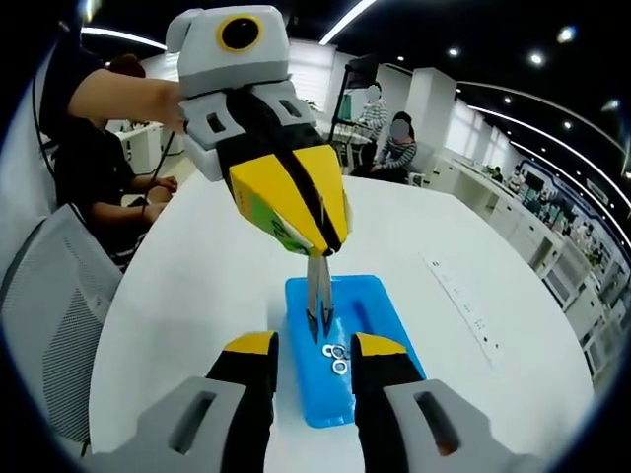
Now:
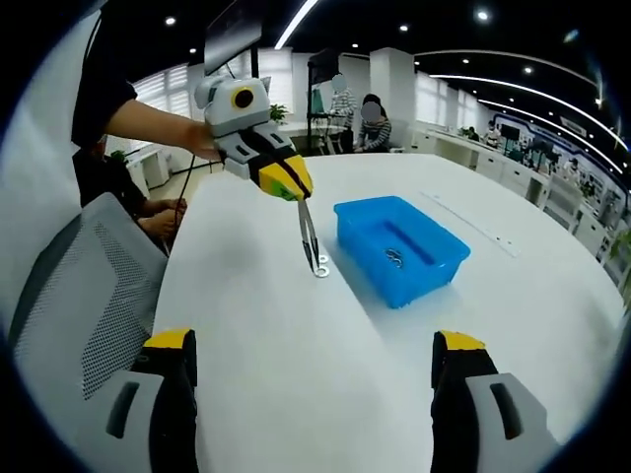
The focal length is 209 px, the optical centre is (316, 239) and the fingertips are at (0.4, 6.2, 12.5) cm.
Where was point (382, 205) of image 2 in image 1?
[356, 285]
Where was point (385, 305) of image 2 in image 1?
[304, 420]
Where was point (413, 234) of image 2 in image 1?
[377, 329]
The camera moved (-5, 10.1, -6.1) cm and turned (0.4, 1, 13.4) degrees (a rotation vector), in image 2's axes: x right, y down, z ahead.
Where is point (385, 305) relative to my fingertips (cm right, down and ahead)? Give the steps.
In image 1: (304, 420)
Lens distortion: too large to triangulate
Depth ≈ 20.9 cm
Right of the camera ≈ 7.5 cm
Down from the camera ≈ 7.2 cm
From the fingertips = (right, down, depth) − fingertips = (7.5, 7.2, 20.9) − (0.4, 6.2, 12.5) = (7.1, 1.0, 8.4) cm
Would the fingertips close on that exact spot? no
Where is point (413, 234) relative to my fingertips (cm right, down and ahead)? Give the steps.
In image 1: (377, 329)
Lens distortion: too large to triangulate
Depth ≈ 29.4 cm
Right of the camera ≈ 14.7 cm
Down from the camera ≈ -0.9 cm
From the fingertips = (right, down, depth) − fingertips = (14.7, -0.9, 29.4) − (0.4, 6.2, 12.5) = (14.3, -7.1, 16.9) cm
Would the fingertips close on that exact spot? no
